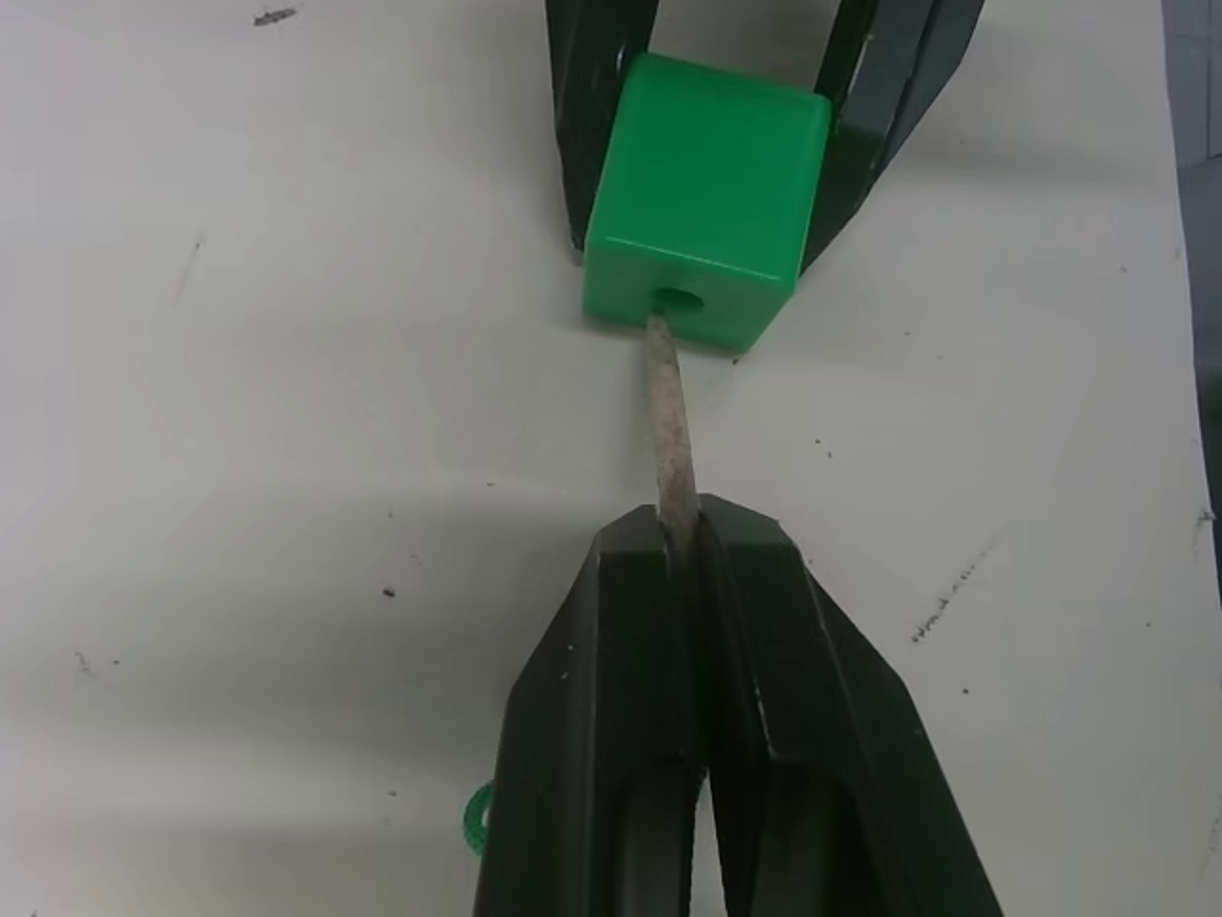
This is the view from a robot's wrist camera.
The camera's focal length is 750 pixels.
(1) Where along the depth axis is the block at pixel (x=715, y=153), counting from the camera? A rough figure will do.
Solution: About 10 cm.
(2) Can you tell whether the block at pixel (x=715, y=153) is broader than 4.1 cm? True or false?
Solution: False.
